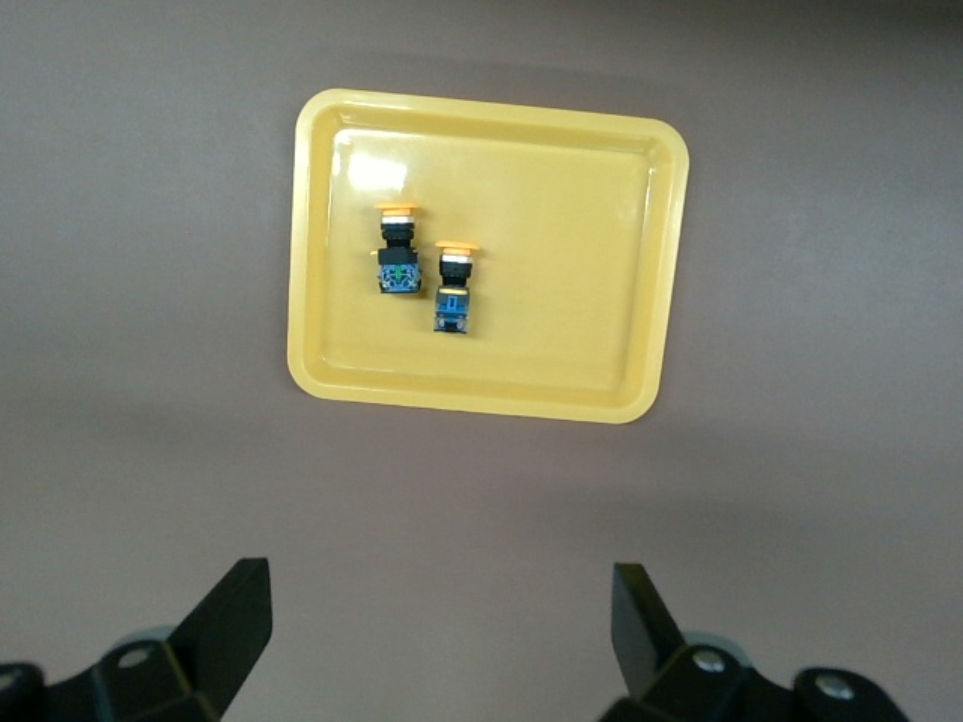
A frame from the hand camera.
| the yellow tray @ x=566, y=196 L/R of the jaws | right |
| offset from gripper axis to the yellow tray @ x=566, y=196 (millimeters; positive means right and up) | (87, 167) |
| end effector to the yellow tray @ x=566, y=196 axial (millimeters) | 380 |
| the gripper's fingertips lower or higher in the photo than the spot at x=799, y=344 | lower |
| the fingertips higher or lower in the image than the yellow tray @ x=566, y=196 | lower |
